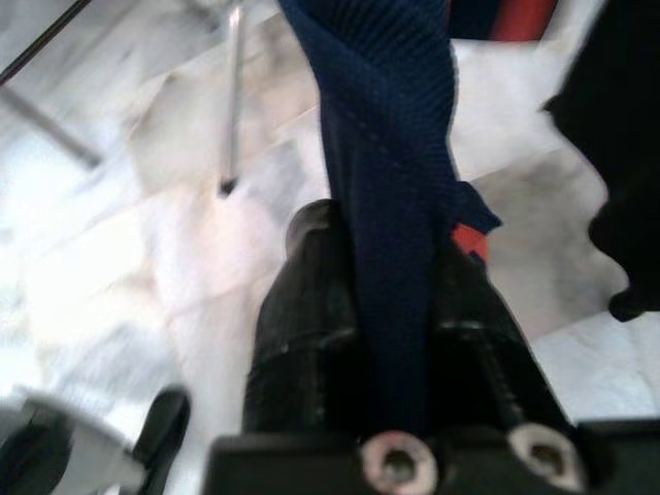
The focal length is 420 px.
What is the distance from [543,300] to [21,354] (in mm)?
979

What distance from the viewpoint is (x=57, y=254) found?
34.05 inches

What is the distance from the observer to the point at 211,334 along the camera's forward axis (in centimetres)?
76.0

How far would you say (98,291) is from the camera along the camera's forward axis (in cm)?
82.2

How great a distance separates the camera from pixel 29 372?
0.776 meters

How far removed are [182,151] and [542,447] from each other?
37.91 inches

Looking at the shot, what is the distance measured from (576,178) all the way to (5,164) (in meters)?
1.260

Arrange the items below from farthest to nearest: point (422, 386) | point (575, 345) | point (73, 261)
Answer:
point (73, 261) → point (575, 345) → point (422, 386)

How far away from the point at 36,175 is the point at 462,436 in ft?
3.723

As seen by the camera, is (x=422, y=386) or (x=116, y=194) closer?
(x=422, y=386)

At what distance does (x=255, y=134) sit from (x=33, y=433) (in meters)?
0.696

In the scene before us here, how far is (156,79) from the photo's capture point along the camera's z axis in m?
1.005

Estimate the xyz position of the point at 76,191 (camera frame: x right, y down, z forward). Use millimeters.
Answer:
(-565, -107, 915)

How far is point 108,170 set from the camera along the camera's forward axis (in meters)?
0.924

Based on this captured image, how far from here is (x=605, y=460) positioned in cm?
5.3

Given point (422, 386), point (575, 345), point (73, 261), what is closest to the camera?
point (422, 386)

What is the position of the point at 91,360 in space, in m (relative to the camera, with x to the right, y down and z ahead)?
(-0.449, 0.225, 0.770)

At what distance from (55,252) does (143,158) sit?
27.0 centimetres

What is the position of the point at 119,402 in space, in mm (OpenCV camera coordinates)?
(-378, 289, 732)

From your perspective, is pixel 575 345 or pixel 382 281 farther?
pixel 575 345

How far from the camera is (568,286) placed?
2.412 ft

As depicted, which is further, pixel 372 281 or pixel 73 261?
pixel 73 261

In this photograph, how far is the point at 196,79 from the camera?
0.992m
